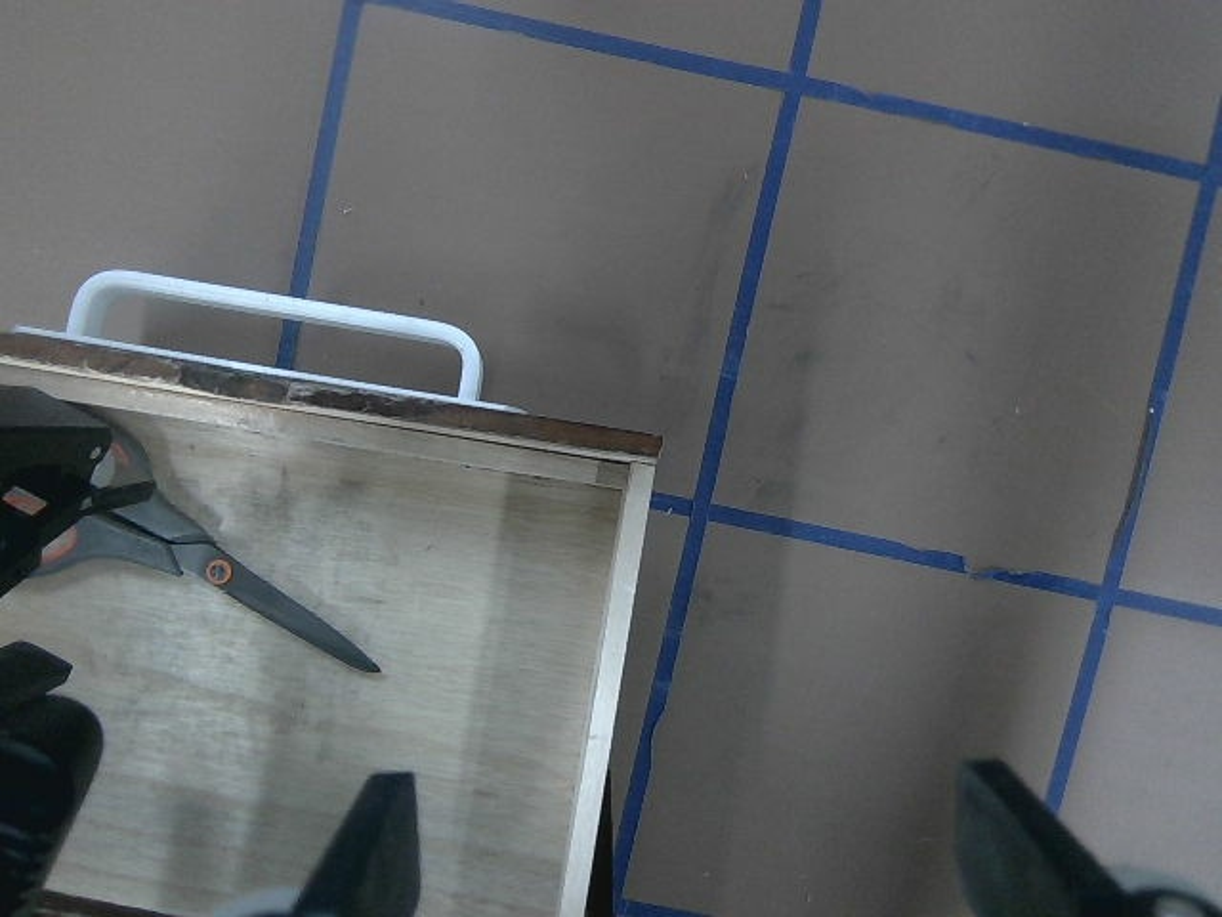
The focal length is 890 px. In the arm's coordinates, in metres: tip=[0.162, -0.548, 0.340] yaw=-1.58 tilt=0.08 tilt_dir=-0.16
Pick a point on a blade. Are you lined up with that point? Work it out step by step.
Blade: pixel (205, 562)
Spot straight below the gripper: (635, 551)
Offset right in the picture ≈ -0.186 m
Offset up in the picture ≈ 0.015 m
Picture right, in the arm's axes = (cos(yaw), sin(yaw)) = (cos(-1.58), sin(-1.58)) = (-0.009, -1.000)
Picture up, in the arm's axes = (-sin(yaw), cos(yaw)) = (1.000, -0.009)
Move = offset right × picture right + offset up × picture up = -0.186 × (-0.009, -1.000) + 0.015 × (1.000, -0.009) = (0.017, 0.186) m
New position = tip + move = (0.162, -0.548) + (0.017, 0.186) = (0.179, -0.362) m
Length of the move = √(0.017² + 0.186²) = 0.187 m
Lined up (within 0.02 m)? 0.187 ≥ 0.02, so no
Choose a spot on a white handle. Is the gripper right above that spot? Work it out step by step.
White handle: pixel (104, 287)
Spot straight below the gripper: (635, 551)
Offset right in the picture ≈ -0.212 m
Offset up in the picture ≈ 0.129 m
Picture right, in the arm's axes = (cos(yaw), sin(yaw)) = (cos(-1.58), sin(-1.58)) = (-0.009, -1.000)
Picture up, in the arm's axes = (-sin(yaw), cos(yaw)) = (1.000, -0.009)
Move = offset right × picture right + offset up × picture up = -0.212 × (-0.009, -1.000) + 0.129 × (1.000, -0.009) = (0.131, 0.211) m
New position = tip + move = (0.162, -0.548) + (0.131, 0.211) = (0.293, -0.337) m
Length of the move = √(0.131² + 0.211²) = 0.248 m
Lined up (within 0.02 m)? 0.248 ≥ 0.02, so no
